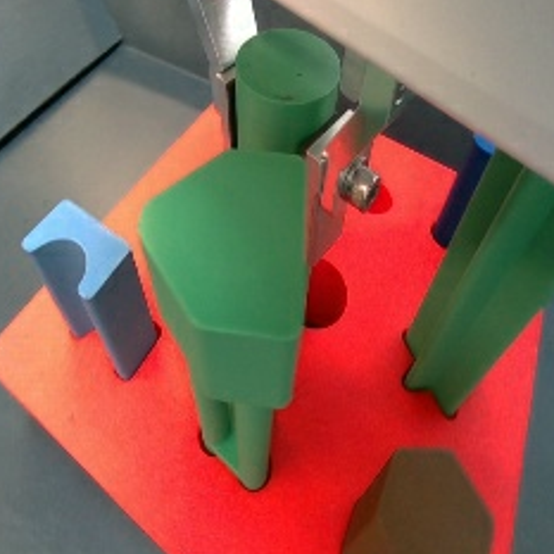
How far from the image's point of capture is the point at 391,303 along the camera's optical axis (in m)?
0.20

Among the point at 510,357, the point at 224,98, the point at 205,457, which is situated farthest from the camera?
the point at 510,357

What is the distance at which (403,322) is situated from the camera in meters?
0.19

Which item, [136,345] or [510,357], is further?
[510,357]

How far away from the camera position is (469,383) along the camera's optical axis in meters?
0.15

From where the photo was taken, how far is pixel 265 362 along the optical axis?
75mm

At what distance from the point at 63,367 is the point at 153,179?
0.333ft

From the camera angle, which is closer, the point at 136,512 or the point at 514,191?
the point at 514,191

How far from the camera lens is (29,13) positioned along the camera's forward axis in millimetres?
337

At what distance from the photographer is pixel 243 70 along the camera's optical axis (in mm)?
120

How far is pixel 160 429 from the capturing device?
160mm

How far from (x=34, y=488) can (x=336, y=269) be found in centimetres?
18.5

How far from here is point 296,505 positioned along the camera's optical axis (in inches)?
5.91

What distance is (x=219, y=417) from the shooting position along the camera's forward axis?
5.57 inches

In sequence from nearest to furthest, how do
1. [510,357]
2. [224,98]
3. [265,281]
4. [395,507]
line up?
[265,281] → [395,507] → [224,98] → [510,357]

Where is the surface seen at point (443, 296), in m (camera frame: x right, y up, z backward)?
(0.069, -0.006, -0.156)

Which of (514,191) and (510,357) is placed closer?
(514,191)

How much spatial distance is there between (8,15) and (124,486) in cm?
35.0

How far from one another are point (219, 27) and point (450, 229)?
0.15m

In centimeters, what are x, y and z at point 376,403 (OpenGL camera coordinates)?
(4.6, -4.4, -17.2)

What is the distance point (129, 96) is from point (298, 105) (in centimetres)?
29.9

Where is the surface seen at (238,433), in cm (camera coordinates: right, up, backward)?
(-1.2, -3.8, -11.9)

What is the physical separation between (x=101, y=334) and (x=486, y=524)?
140 mm
